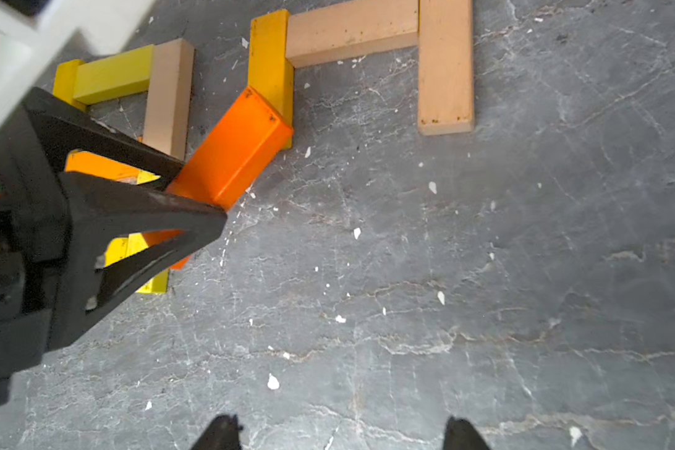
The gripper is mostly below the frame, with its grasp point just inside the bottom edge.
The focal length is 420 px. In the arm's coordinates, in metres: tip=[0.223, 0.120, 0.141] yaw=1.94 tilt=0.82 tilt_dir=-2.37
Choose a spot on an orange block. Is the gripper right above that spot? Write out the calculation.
Orange block: pixel (250, 135)
Going straight down, the gripper lands at: (448, 376)
Offset right in the image ≈ -0.072 m
Offset up in the image ≈ 0.102 m
Image right, in the arm's axes = (cos(yaw), sin(yaw)) = (cos(1.94), sin(1.94)) = (-0.361, 0.933)
Image up, in the arm's axes = (-sin(yaw), cos(yaw)) = (-0.933, -0.361)
Move = offset right · image right + offset up · image up = -0.072 · (-0.361, 0.933) + 0.102 · (-0.933, -0.361) = (-0.069, -0.104) m
Target = tip + move = (0.223, 0.120) + (-0.069, -0.104) = (0.154, 0.016) m
Distance to move = √((-0.069)² + (-0.104)²) = 0.125 m
Lined up (within 0.02 m)? 0.125 ≥ 0.02, so no
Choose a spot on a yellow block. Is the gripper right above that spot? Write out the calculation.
Yellow block: pixel (270, 71)
Going straight down, the gripper lands at: (448, 376)
Offset right in the image ≈ -0.105 m
Offset up in the image ≈ 0.176 m
Image right, in the arm's axes = (cos(yaw), sin(yaw)) = (cos(1.94), sin(1.94)) = (-0.361, 0.933)
Image up, in the arm's axes = (-sin(yaw), cos(yaw)) = (-0.933, -0.361)
Move = offset right · image right + offset up · image up = -0.105 · (-0.361, 0.933) + 0.176 · (-0.933, -0.361) = (-0.126, -0.162) m
Target = tip + move = (0.223, 0.120) + (-0.126, -0.162) = (0.097, -0.042) m
Distance to move = √((-0.126)² + (-0.162)²) = 0.205 m
Lined up (within 0.02 m)? 0.205 ≥ 0.02, so no
